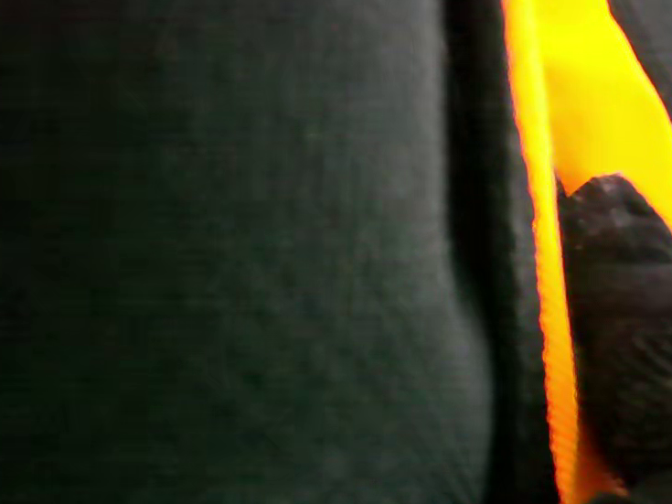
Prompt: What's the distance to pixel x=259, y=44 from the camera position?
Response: 48 millimetres

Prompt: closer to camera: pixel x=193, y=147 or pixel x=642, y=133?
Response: Pixel x=193, y=147

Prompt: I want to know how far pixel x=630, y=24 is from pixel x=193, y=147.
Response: 118 millimetres

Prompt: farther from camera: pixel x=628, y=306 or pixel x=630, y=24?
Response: Pixel x=630, y=24

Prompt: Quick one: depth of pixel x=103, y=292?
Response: 46 millimetres

